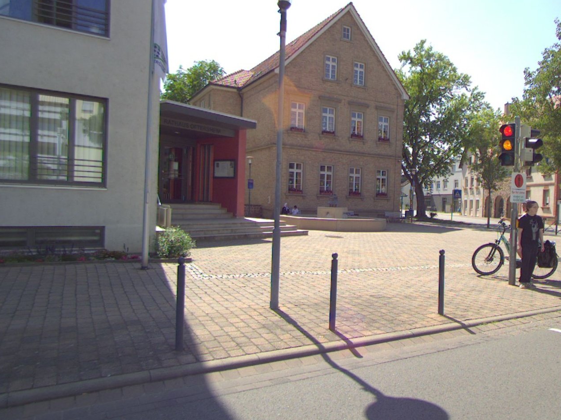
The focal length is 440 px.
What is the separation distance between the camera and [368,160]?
3331 cm

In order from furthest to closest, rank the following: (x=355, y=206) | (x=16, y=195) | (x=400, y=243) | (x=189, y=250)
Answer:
(x=355, y=206) → (x=400, y=243) → (x=189, y=250) → (x=16, y=195)

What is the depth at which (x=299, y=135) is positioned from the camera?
101 feet

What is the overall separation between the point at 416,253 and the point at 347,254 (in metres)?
2.19

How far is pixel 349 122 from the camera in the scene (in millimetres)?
32733

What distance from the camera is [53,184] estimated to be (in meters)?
9.98

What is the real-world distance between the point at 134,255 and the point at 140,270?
1.31 m

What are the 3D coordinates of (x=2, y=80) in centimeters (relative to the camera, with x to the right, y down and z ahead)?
(-555, -251, 960)

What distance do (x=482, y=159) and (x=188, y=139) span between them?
21.3m

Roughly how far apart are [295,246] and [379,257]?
270 cm

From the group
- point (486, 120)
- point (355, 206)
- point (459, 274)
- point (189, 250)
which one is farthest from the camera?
point (486, 120)

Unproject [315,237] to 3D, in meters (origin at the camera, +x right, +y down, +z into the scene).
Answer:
(1.25, 0.94, 15.36)

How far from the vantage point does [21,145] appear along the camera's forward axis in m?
10.1

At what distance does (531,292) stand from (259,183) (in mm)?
25690

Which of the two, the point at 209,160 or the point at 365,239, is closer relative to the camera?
the point at 365,239

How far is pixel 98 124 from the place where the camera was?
10.5 metres

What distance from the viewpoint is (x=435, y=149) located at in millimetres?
40108

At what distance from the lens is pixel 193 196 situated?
64.2ft

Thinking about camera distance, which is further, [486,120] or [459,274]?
[486,120]

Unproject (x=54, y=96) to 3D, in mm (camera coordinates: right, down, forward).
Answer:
(-4934, -2421, 10378)

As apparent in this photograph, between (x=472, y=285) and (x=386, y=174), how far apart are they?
26.9 metres

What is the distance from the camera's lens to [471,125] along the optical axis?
130ft

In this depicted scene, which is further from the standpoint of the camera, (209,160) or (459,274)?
(209,160)
